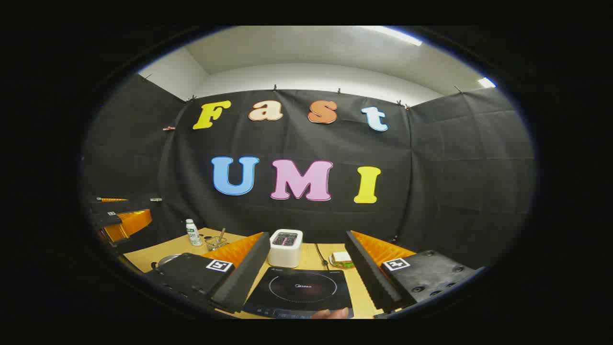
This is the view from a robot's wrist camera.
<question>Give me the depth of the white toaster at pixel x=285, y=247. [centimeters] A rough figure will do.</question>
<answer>48 centimeters</answer>
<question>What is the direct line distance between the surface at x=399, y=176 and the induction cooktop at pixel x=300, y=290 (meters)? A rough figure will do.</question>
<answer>0.94 meters</answer>
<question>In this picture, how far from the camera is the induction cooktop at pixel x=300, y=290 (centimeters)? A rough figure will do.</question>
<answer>32 centimeters</answer>
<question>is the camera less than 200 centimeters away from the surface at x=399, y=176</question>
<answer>yes</answer>
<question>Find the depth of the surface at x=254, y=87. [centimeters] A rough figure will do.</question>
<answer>85 centimeters</answer>
